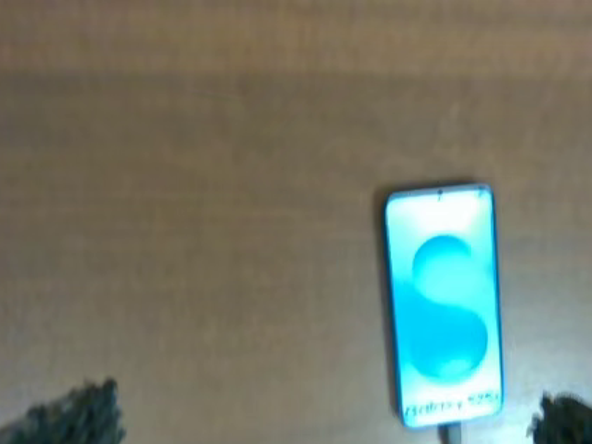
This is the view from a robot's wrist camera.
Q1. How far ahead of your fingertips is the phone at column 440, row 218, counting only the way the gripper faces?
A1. I'd say 8.0 inches.

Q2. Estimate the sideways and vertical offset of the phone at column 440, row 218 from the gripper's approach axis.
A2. Move the gripper 2.6 inches to the right and 1.5 inches down.

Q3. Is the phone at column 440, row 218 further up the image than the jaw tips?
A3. Yes.

